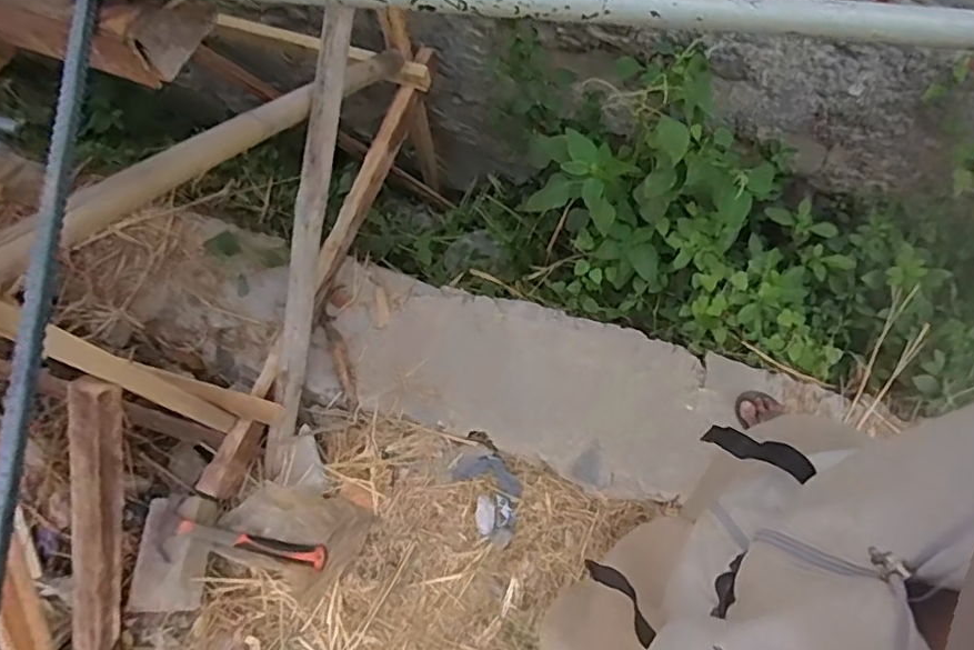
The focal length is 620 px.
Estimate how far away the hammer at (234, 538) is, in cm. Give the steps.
Edges: (168, 513), (328, 557)
Physical size parallel to the image plane ≈ 34.6 cm
Apparent size = √((328 − 168)² + (557 − 513)²) = 166 px
Distance = focal length × physical size / apparent size = 620 × 34.6 / 166 = 129.2 cm
